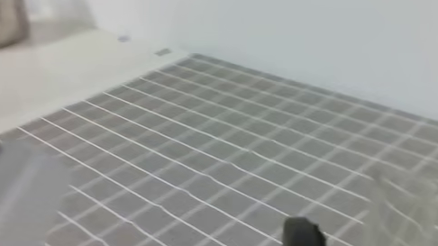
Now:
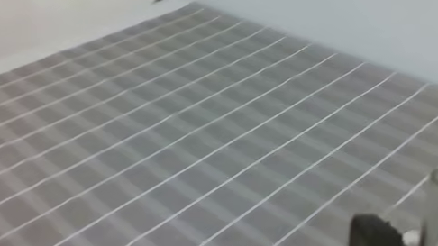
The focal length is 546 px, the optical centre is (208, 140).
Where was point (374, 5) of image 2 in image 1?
[363, 48]
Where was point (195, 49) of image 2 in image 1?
[195, 96]
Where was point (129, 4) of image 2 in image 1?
[132, 58]
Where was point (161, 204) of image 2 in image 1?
[166, 244]
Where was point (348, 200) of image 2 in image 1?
[346, 233]
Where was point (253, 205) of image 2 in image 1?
[255, 242]
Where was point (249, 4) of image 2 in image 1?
[245, 52]
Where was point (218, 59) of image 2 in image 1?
[218, 105]
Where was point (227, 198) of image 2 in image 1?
[229, 236]
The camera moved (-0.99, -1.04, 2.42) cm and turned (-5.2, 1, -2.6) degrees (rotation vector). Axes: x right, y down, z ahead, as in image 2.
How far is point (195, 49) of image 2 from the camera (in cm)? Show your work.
Match in image 1: (195, 96)
Lens distortion: small
Corrected for the turn = (195, 96) rotated by (5.2, -1, 2.6) degrees = (188, 45)
Shift in x = 188 - 195 = -7 px, too small to triangulate
Depth ≈ 83.6 cm
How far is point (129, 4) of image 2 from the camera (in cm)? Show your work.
Match in image 1: (132, 58)
Lens distortion: small
Corrected for the turn = (132, 58) rotated by (5.2, -1, 2.6) degrees = (126, 3)
Shift in x = 126 - 129 = -3 px, too small to triangulate
Depth ≈ 103.8 cm
